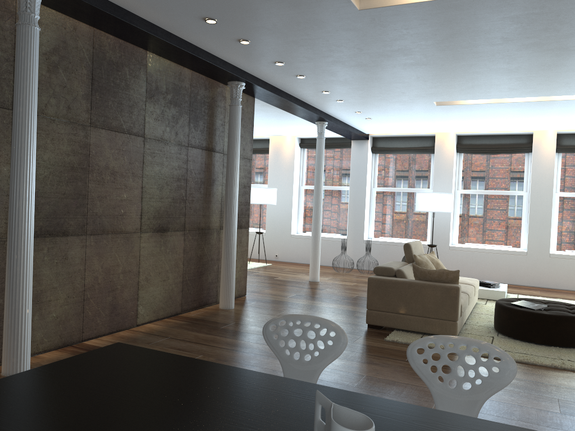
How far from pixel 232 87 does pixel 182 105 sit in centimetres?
83

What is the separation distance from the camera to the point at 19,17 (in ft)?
12.1

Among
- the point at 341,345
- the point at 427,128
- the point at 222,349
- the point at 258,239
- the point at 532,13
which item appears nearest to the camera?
the point at 341,345

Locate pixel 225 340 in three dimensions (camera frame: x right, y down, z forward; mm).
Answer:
(-610, 1234, 4896)

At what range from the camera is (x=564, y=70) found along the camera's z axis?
554 centimetres

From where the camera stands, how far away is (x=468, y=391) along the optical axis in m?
2.02

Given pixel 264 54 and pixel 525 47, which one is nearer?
pixel 525 47

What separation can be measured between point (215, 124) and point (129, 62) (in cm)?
160

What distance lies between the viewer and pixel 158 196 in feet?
18.0

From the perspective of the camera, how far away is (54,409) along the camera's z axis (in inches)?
57.2

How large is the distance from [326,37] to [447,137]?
6.24 m

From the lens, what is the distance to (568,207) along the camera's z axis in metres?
9.67

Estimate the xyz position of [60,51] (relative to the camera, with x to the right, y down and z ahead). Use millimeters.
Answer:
(-1937, -1400, 4258)

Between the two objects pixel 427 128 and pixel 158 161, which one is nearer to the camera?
pixel 158 161

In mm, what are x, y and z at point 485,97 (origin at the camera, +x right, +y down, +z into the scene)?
(2767, -1653, 6962)

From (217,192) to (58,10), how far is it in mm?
2928

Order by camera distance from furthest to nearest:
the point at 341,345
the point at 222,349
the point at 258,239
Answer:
the point at 258,239 → the point at 222,349 → the point at 341,345

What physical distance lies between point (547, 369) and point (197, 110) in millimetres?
4609

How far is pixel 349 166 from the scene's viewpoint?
11.6 meters

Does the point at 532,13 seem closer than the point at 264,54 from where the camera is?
Yes

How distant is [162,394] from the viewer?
1607mm

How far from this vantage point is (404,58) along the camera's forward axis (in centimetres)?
534

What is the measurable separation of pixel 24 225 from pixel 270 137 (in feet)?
28.8
